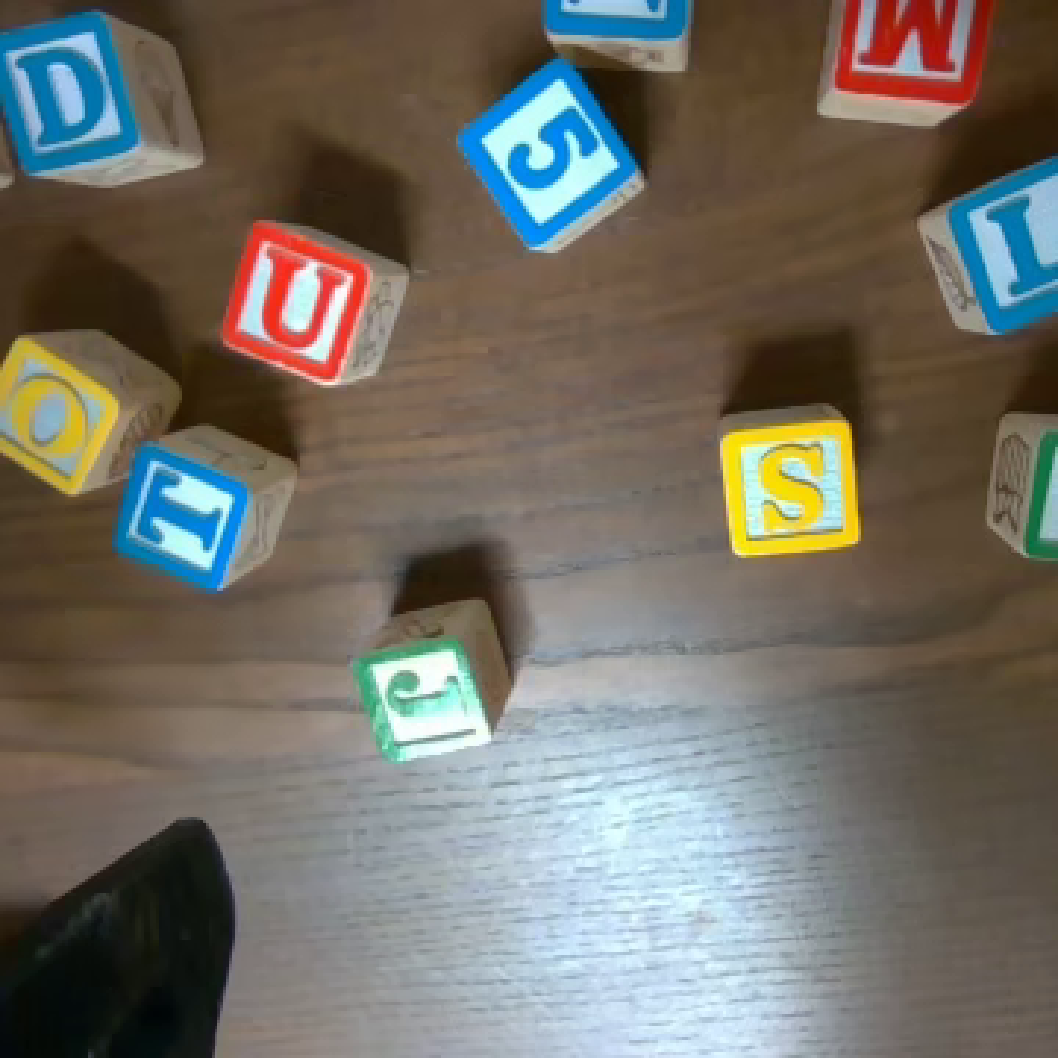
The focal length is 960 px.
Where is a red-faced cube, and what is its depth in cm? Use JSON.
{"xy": [318, 292], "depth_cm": 22.0}
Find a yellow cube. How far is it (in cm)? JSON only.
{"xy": [83, 401], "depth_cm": 23.1}
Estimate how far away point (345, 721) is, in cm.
28.0
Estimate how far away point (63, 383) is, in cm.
23.0
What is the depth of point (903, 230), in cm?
23.4
